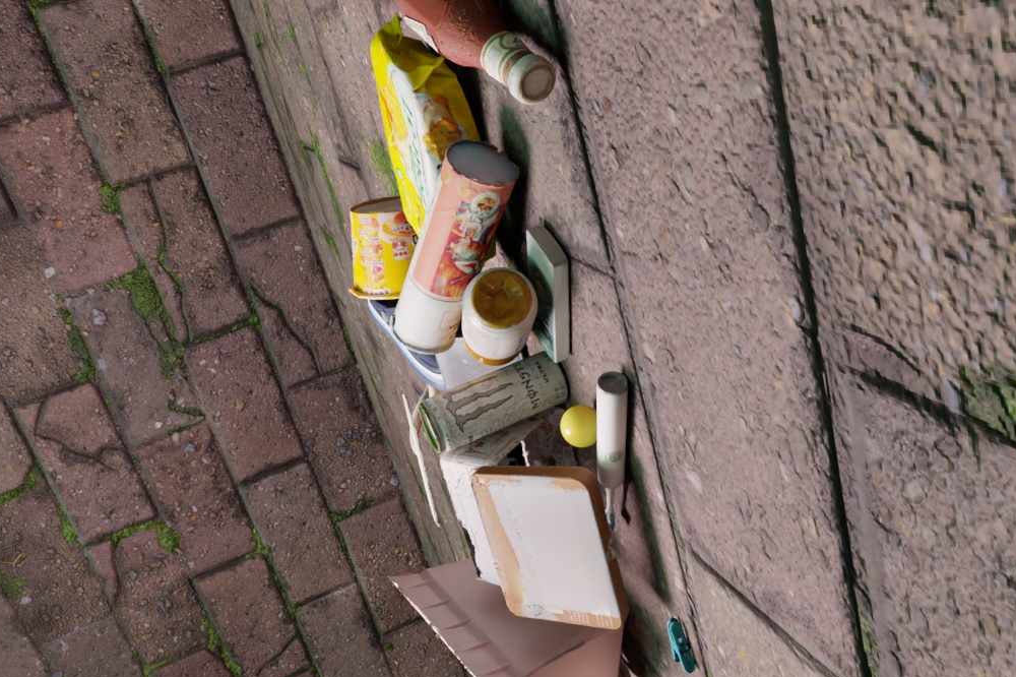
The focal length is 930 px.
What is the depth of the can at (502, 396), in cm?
95.1
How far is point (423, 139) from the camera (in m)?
0.93
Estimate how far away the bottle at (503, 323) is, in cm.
91.2
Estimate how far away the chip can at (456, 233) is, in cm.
89.9
